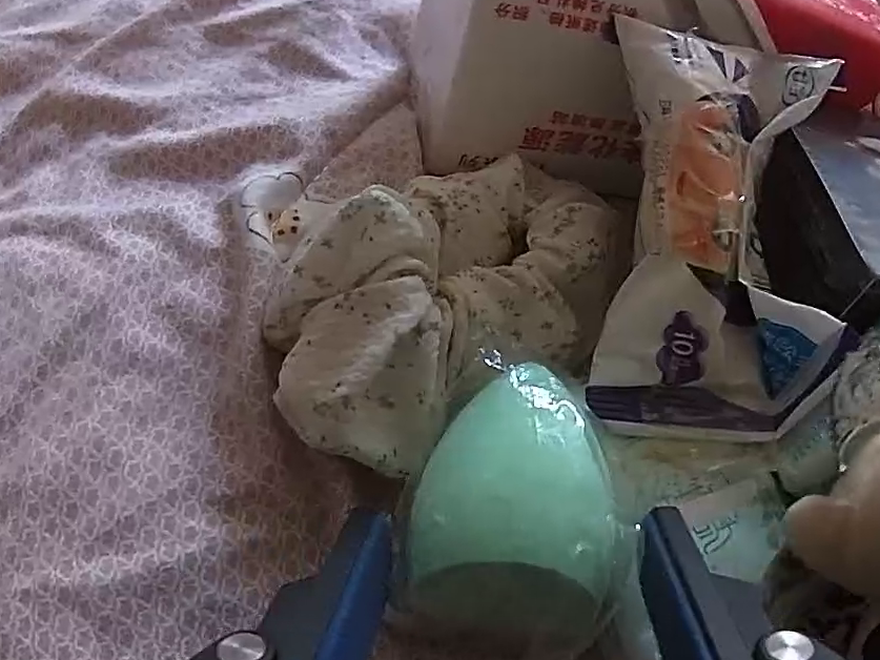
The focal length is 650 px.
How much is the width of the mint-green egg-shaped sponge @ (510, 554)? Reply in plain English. I'd say 3.9 cm.
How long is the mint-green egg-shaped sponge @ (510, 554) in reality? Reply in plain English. 5.5 cm.
